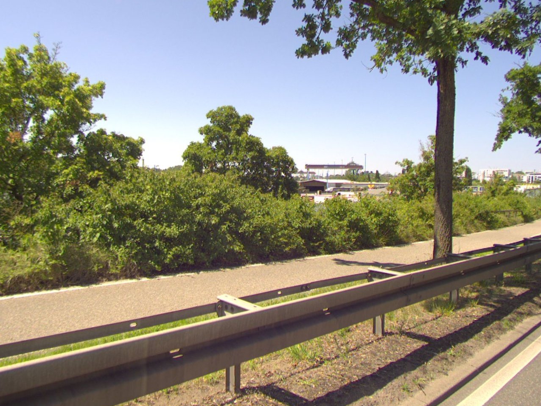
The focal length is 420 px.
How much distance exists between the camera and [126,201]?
21.2 ft

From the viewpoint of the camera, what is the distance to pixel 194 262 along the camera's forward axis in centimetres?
723

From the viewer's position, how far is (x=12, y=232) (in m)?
6.36

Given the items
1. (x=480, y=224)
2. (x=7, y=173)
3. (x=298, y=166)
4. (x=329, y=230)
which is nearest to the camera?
(x=7, y=173)

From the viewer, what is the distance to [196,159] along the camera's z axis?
15.2m

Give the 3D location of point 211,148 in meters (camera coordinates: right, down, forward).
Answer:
(-2.26, -1.97, 15.84)

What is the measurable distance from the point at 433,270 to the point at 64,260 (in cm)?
567

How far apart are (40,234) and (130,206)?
157cm

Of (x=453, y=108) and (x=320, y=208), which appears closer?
(x=453, y=108)

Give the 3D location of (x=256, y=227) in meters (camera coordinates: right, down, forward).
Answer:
(-0.30, 0.48, 8.48)

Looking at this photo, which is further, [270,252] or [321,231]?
[321,231]

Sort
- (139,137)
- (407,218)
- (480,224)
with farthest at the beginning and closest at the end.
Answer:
(480,224) → (407,218) → (139,137)

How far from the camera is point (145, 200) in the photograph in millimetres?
6861

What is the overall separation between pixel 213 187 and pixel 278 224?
1.68 metres

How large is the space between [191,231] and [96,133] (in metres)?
4.26

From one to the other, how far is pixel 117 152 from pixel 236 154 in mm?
7203

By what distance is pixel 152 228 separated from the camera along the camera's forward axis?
660 cm

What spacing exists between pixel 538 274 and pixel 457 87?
150 inches

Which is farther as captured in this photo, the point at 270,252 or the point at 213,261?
the point at 270,252

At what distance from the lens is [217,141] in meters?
16.3

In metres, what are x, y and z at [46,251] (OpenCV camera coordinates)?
(-3.04, 0.64, 5.44)

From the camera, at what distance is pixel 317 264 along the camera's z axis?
8117 millimetres

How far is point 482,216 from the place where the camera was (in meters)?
20.1
